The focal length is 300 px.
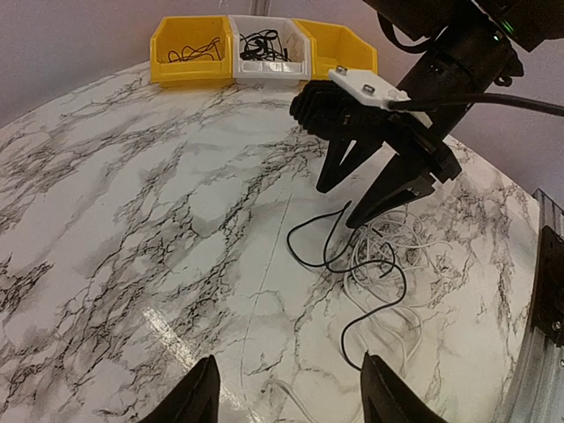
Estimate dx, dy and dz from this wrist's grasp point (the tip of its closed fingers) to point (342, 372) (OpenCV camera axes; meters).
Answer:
(0.039, 0.060, 0.103)

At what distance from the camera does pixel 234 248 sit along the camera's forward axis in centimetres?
25.0

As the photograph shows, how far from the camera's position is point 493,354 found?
0.21m

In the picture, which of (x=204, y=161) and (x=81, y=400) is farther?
(x=204, y=161)

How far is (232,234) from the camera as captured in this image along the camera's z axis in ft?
0.85

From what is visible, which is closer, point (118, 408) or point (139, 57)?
point (118, 408)

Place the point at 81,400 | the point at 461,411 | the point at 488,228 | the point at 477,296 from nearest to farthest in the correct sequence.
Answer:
the point at 81,400
the point at 461,411
the point at 477,296
the point at 488,228

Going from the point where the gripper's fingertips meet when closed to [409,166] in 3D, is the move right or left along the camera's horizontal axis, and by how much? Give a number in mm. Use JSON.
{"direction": "right", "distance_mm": 83}

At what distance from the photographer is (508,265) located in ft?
0.94

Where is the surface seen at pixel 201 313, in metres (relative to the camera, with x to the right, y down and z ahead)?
(-0.065, 0.072, 0.209)

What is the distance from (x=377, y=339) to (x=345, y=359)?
3.3cm

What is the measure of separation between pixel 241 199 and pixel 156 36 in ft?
0.98

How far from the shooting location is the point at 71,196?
253 millimetres

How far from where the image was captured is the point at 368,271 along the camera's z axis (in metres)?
0.26

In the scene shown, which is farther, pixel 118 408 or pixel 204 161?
pixel 204 161

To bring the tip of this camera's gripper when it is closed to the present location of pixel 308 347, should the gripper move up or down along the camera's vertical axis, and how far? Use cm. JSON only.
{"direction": "down", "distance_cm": 4.3}

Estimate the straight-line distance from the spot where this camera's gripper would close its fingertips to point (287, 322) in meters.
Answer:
0.13

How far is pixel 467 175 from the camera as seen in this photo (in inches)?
14.97

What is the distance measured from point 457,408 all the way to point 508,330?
109 millimetres

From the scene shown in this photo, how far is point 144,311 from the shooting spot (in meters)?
0.20

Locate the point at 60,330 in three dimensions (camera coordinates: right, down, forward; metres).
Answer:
(-0.177, 0.088, 0.174)

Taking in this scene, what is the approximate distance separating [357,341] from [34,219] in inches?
12.78

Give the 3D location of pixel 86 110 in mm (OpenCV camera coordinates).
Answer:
(-292, -155, 346)

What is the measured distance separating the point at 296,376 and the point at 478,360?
0.17 meters

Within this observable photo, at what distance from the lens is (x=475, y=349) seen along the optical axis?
21.7 centimetres

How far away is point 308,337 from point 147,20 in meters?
0.58

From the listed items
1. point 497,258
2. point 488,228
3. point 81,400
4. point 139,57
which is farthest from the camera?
point 139,57
